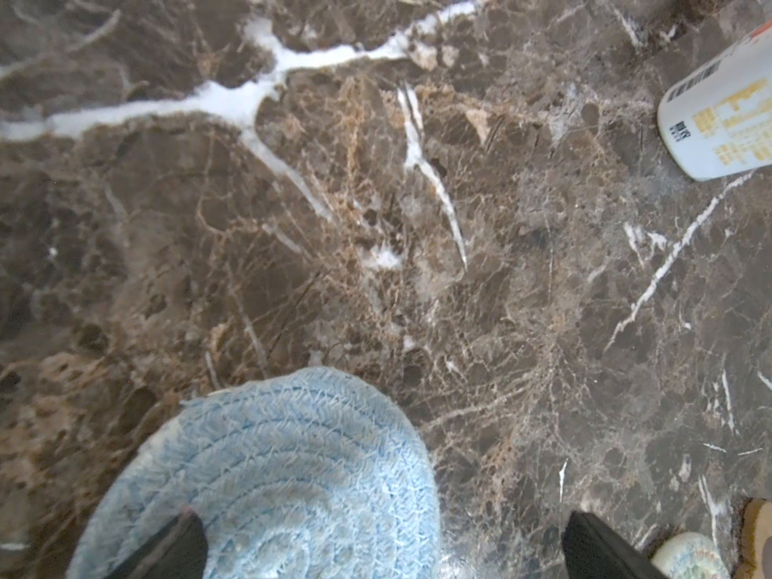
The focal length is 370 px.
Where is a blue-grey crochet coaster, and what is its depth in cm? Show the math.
Pixel: (294, 458)
Opposite edges: (96, 510), (438, 510)
Size in pixels = 438 − 96 = 342 px
Actual size ≈ 10.1 cm
Distance from the camera = focal length × actual size ÷ size in pixels = 370 × 10.1 ÷ 342 = 10.9 cm
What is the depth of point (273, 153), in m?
0.12
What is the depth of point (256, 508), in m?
0.10
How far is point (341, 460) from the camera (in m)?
0.12
